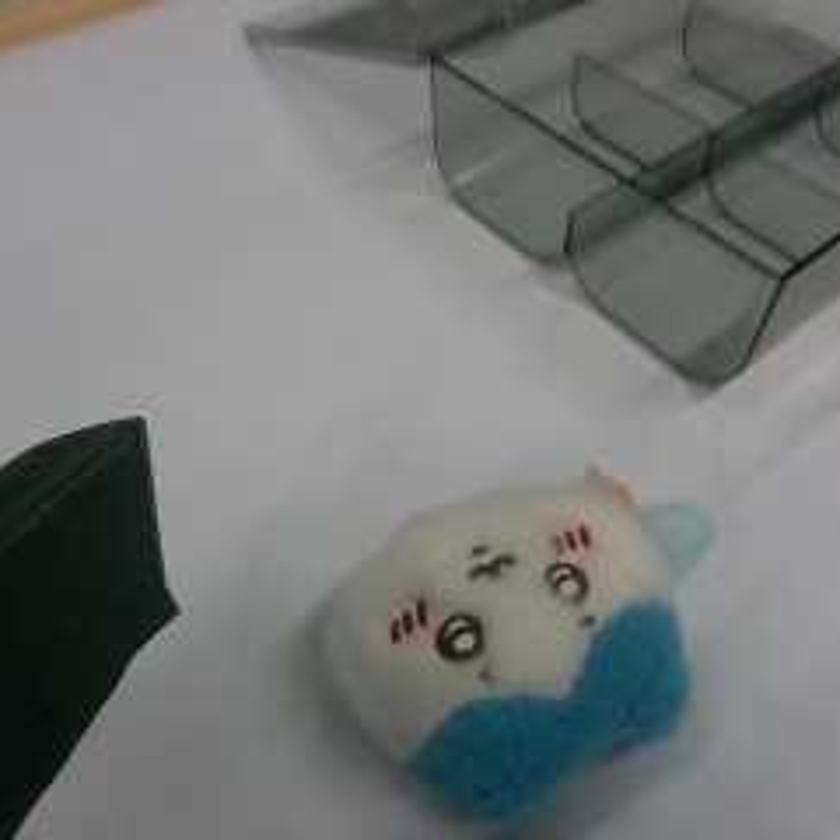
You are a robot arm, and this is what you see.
The round white-and-blue plush toy located at column 505, row 652 — how wide is it in reality? About 5.1 cm across.
How far does the camera sit from the round white-and-blue plush toy located at column 505, row 652? It's 12.7 cm away.
